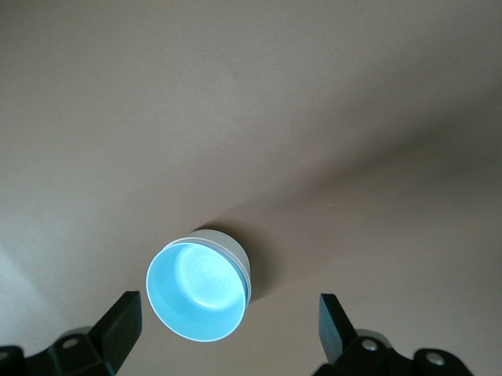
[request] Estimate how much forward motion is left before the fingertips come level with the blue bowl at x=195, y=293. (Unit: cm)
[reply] 20.5 cm
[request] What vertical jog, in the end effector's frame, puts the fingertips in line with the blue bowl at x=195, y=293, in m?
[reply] 0.095 m down
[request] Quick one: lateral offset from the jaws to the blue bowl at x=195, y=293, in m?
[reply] 0.059 m to the left
